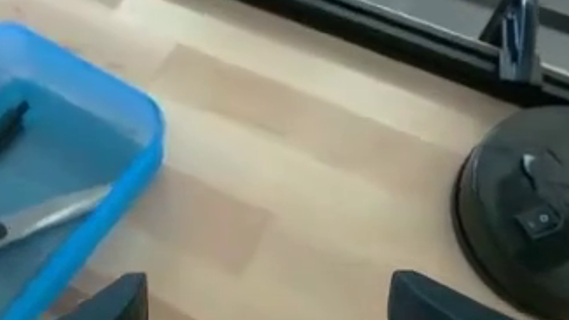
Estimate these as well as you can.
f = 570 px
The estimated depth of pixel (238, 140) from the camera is 34.7 centimetres.
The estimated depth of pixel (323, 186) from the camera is 33.6 centimetres.
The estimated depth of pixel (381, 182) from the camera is 34.1 centimetres.
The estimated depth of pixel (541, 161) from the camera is 32.2 centimetres.
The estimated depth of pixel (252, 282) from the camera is 30.0 centimetres.
